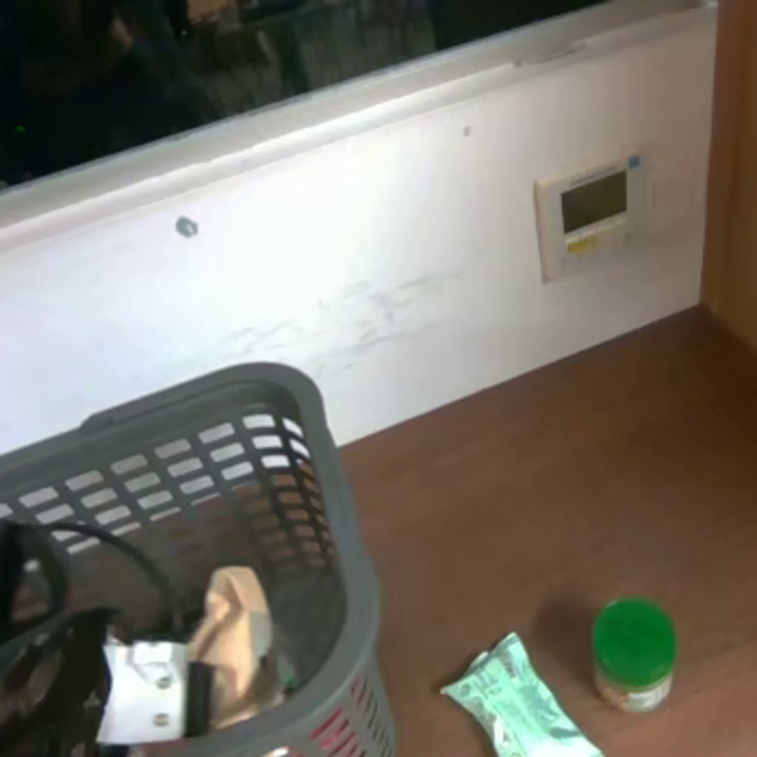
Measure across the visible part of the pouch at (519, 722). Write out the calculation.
True size ≈ 6.6 cm
Opposite edges: (493, 741), (555, 697)
Size in the image = √((555 − 493)² + (741 − 697)²) = 76 px
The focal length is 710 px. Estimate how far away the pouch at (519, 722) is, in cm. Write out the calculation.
Distance = focal length × true size ÷ size in the image = 710 × 6.6 ÷ 76 = 61.7 cm
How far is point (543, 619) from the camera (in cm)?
66.7
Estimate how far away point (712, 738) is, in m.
0.57
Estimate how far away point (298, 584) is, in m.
0.70
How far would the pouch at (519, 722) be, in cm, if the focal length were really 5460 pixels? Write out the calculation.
Distance = focal length × true size ÷ size in the image = 5460 × 6.6 ÷ 76 = 474.2 cm
